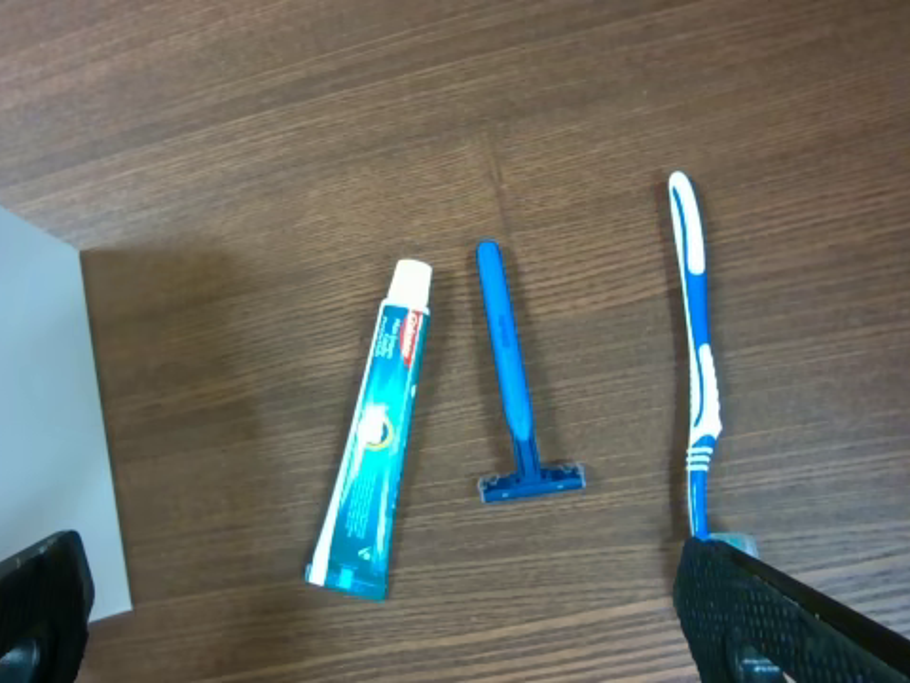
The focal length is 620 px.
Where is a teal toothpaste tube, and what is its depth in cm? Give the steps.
Position in the image: (347, 568)
Opposite edges: (344, 590), (394, 268)
Size in pixels = √((394 − 344)² + (590 − 268)²) = 326 px
Actual size ≈ 14.0 cm
Distance = focal length × actual size / size in pixels = 620 × 14.0 / 326 = 26.6 cm
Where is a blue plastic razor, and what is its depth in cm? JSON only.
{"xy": [537, 480], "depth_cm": 24.7}
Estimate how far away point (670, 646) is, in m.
0.237
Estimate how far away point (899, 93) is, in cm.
27.3
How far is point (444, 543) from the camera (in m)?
0.260
